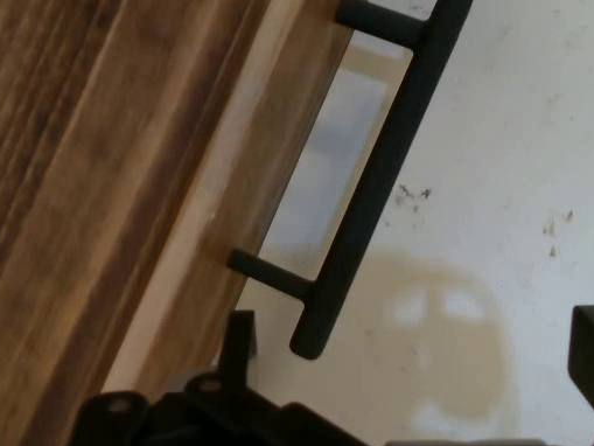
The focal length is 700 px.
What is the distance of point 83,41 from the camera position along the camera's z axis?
0.897 ft

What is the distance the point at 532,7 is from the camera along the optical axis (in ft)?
1.245

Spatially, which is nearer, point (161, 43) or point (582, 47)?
point (161, 43)

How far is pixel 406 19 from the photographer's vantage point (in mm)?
321

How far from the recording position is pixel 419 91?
31.2 cm

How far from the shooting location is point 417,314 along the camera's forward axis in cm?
37.5

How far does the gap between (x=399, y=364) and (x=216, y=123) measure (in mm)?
177

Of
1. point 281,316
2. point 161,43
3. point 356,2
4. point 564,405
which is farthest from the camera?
point 281,316

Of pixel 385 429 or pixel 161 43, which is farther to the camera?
pixel 385 429

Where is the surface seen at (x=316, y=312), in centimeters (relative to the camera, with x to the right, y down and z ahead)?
(0.9, 3.9, 31.3)

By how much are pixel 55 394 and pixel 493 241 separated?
0.226m

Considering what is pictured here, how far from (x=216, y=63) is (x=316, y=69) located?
0.290 ft

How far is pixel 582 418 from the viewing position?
1.165ft

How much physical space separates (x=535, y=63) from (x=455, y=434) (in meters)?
0.197

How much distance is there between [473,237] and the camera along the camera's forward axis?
1.224ft

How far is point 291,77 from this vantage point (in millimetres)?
301

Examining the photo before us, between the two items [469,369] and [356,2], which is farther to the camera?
[469,369]

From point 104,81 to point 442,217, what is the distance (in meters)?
0.193

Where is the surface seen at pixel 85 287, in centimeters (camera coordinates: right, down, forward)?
(-7.9, 2.4, 26.4)

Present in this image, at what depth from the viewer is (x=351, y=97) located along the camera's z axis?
1.287ft

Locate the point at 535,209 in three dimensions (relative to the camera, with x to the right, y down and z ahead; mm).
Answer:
(122, -7, 368)

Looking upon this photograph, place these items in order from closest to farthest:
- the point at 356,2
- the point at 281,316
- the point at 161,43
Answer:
the point at 161,43 < the point at 356,2 < the point at 281,316

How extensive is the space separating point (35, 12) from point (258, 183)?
117mm
